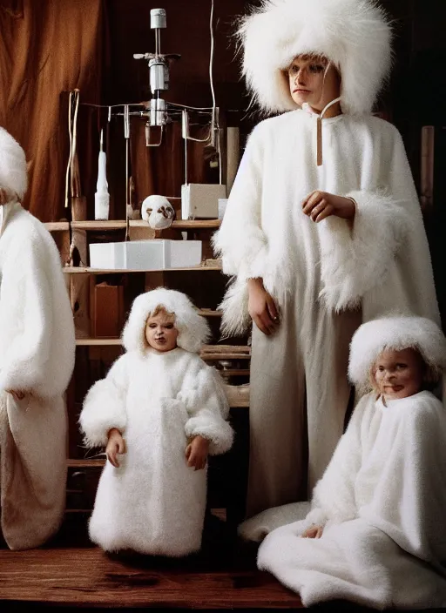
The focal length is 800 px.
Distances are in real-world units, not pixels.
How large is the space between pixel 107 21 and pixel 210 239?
0.64 meters

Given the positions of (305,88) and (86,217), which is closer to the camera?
(305,88)

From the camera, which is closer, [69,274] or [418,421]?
[418,421]

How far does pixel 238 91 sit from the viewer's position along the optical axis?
2.12 metres

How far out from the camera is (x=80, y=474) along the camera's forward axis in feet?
7.30

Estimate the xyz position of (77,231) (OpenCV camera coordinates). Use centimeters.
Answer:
(-41, -21, 226)

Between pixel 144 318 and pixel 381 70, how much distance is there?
816 mm

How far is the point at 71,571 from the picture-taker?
1.83 m

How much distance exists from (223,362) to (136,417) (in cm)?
41

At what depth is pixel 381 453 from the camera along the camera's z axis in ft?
5.49

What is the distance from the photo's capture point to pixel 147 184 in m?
2.21

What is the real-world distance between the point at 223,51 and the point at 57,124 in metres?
0.51

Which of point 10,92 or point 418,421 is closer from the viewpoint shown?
point 418,421

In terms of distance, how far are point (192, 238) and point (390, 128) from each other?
2.13ft

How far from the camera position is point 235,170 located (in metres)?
2.19

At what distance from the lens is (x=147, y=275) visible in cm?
227

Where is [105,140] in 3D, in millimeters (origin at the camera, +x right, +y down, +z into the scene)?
(-324, -458, 2205)

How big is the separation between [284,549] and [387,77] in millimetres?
1126

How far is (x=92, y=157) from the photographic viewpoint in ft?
7.34

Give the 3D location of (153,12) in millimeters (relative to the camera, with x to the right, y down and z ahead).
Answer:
(-176, -749, 2033)

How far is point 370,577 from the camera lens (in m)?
1.58
